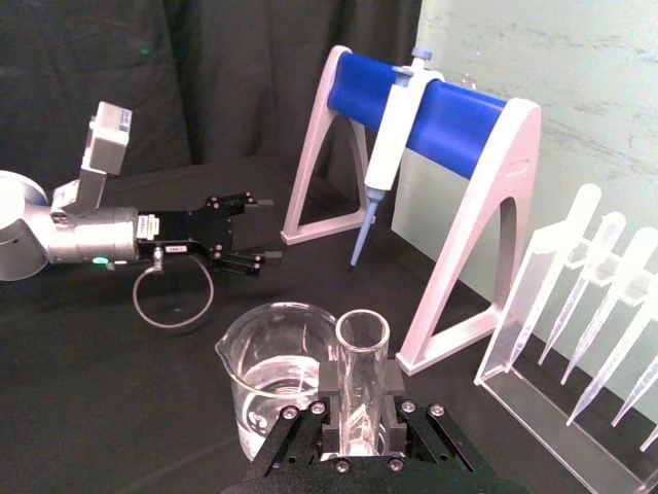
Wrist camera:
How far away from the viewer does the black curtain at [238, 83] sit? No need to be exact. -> Estimated at 32 inches.
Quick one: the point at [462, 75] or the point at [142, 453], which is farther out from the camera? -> Looks like the point at [462, 75].
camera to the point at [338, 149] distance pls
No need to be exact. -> About 38 inches.
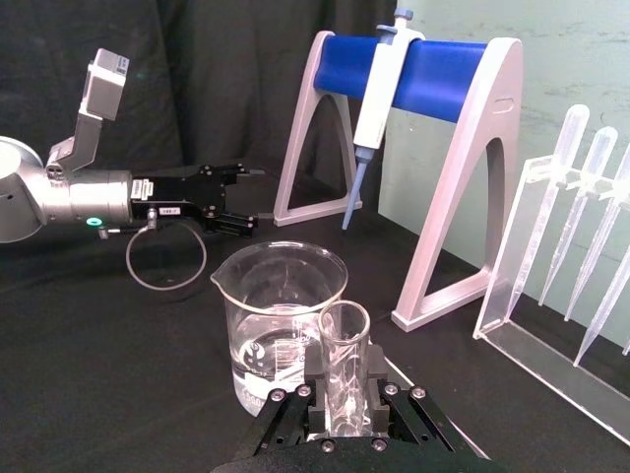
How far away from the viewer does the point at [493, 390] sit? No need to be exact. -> Estimated at 14 inches.
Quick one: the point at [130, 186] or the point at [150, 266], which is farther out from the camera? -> Looks like the point at [150, 266].
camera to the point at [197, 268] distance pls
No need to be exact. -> About 19 inches.
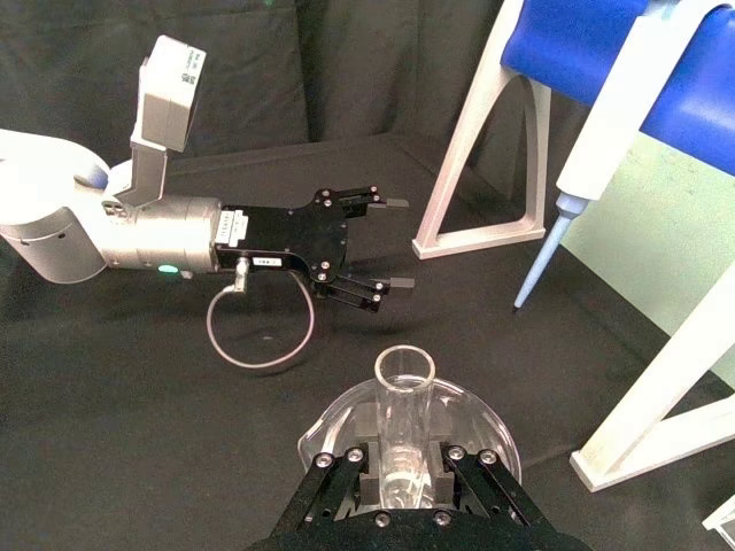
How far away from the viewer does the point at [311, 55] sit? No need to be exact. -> Estimated at 27 inches.
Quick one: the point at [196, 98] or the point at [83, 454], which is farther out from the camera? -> Looks like the point at [83, 454].
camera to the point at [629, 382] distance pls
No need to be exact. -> About 15 inches.
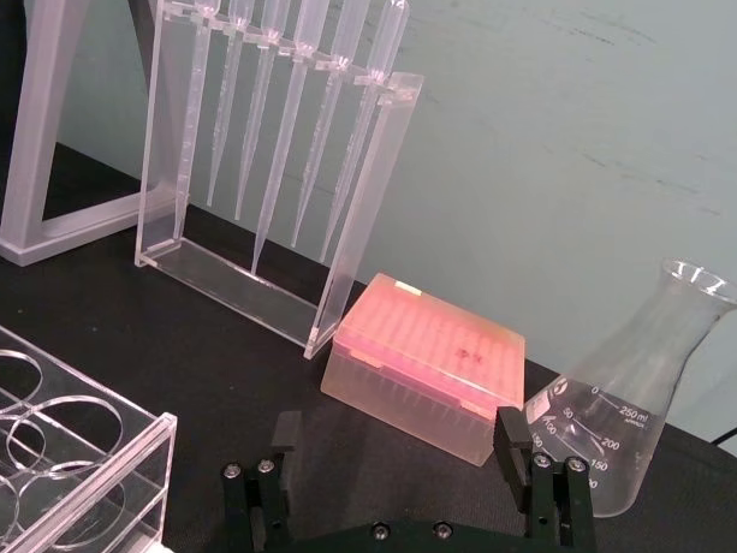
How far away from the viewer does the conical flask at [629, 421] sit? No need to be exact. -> Estimated at 10 inches.
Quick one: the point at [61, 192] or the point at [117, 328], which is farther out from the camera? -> Looks like the point at [61, 192].
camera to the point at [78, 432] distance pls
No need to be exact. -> About 9 inches.
